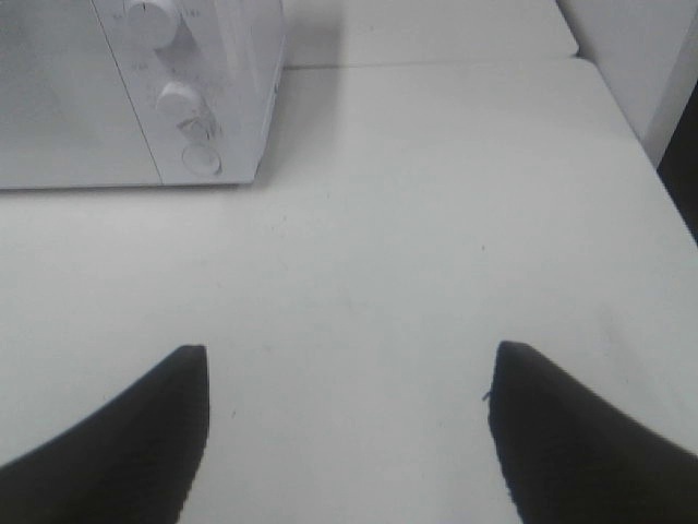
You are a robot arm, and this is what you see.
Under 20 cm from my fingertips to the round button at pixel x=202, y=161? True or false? false
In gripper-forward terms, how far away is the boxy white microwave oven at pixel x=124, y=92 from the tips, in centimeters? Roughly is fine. 38 cm
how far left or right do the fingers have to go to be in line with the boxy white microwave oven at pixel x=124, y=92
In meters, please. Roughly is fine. left 0.18 m
